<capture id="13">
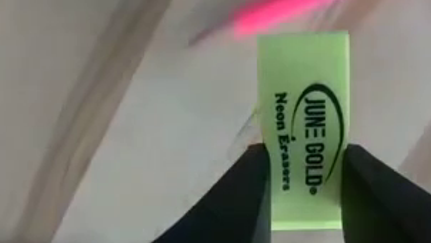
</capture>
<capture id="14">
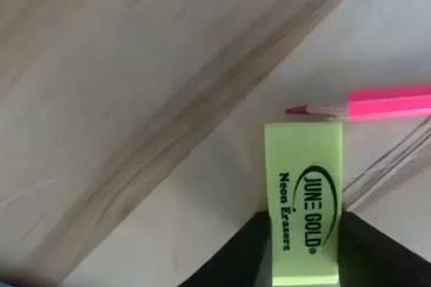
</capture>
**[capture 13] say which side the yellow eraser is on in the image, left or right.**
Right.

